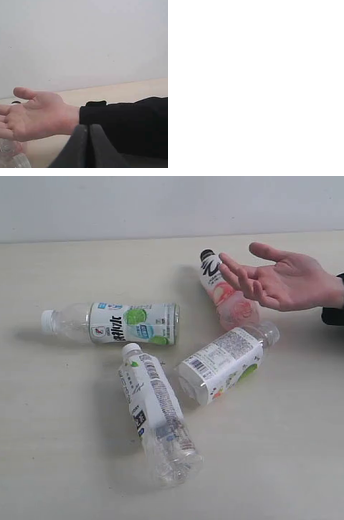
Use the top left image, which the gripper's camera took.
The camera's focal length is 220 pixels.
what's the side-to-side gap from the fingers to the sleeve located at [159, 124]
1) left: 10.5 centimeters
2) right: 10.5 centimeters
2)
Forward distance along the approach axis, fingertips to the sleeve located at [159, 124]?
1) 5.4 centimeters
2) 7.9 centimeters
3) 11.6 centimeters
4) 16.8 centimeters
4)
